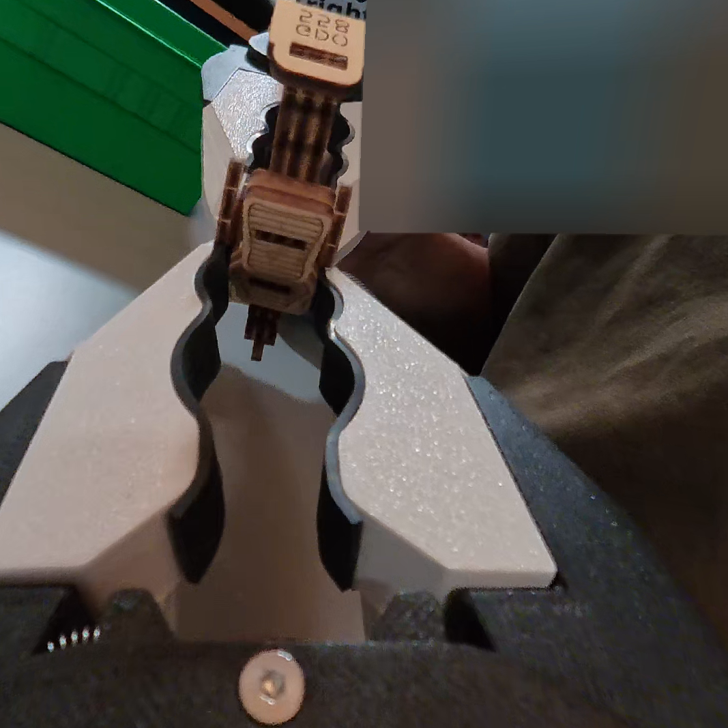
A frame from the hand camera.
Can you measure point (x=296, y=365) to point (x=590, y=349)? Answer in inches. Number only. -> 6.4
closer to camera: point (x=119, y=452) or point (x=296, y=365)? -> point (x=119, y=452)
Estimate how far point (x=119, y=452) lies from point (x=441, y=478) in the physical scene. Answer in inches. Number only. -> 1.8
Order point (x=590, y=349) and point (x=156, y=402) by distance to the camera: which is closest? -> point (x=156, y=402)
Which of these two is further from the camera: point (x=295, y=341), point (x=441, y=478)? -> point (x=295, y=341)
Would point (x=514, y=374) be more than 7 inches from the camera in this shot? -> yes
Find the distance between point (x=514, y=374) and point (x=295, y=341). Answer in inches. Number only. -> 5.5
